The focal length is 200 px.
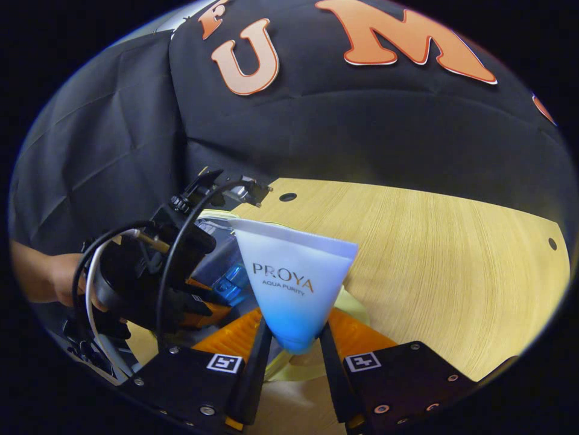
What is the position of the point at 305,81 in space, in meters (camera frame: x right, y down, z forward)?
(0.039, -0.391, 0.376)

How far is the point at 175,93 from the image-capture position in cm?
59.6

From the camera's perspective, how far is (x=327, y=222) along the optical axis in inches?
17.33

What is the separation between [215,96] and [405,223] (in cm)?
75.5

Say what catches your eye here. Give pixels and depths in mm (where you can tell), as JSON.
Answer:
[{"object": "light wooden table", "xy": [446, 260], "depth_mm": 258}, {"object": "blue bottle", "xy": [231, 284]}, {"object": "white-to-blue tube", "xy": [291, 284], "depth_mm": 83}]

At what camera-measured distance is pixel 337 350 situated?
7.6 cm

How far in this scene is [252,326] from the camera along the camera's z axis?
0.105 m

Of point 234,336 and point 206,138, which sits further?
point 206,138

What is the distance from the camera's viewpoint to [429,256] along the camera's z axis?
279 mm

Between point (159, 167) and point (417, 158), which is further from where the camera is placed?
point (159, 167)

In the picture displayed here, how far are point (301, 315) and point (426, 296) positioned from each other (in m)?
0.255

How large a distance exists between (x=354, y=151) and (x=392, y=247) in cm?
30.3

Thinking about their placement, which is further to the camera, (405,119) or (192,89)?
(192,89)

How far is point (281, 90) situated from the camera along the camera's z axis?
42.6cm

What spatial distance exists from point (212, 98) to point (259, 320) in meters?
0.774

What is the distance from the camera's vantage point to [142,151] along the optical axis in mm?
640

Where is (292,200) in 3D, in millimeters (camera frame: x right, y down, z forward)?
(10, -58, 569)

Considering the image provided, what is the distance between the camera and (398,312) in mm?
216
